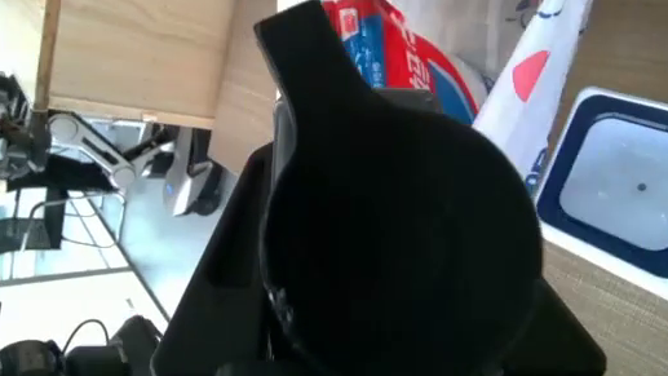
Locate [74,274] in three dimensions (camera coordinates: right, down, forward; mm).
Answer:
(-1640, 548, 2565)

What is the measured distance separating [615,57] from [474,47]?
4.20 inches

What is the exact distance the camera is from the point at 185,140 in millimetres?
1883

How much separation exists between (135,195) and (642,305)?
302.4 cm

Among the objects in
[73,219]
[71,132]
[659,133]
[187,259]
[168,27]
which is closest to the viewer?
[659,133]

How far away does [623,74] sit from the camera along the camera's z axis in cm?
30.9

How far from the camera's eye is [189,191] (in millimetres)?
1877

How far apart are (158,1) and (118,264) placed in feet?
8.87

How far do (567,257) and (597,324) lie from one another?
0.05 m

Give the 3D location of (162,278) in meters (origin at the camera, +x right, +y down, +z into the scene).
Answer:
(-1.042, 0.548, 2.504)

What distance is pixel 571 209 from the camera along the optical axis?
0.908 ft

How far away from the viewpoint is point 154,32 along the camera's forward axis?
610 mm

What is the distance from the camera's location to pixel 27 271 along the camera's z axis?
2517 mm

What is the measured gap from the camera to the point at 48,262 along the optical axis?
2.64 m

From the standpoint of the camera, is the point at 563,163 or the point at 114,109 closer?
the point at 563,163

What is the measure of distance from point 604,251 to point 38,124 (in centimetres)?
162.7

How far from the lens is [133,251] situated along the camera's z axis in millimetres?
2838

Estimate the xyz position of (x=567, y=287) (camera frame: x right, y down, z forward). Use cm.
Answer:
(17.6, 7.5, 32.9)

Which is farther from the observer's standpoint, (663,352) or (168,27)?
(168,27)

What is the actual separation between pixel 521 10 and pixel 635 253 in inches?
8.37

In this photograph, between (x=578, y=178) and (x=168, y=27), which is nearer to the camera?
(x=578, y=178)

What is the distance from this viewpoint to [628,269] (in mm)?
255

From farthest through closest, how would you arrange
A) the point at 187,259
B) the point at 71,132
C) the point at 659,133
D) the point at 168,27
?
the point at 187,259 → the point at 71,132 → the point at 168,27 → the point at 659,133
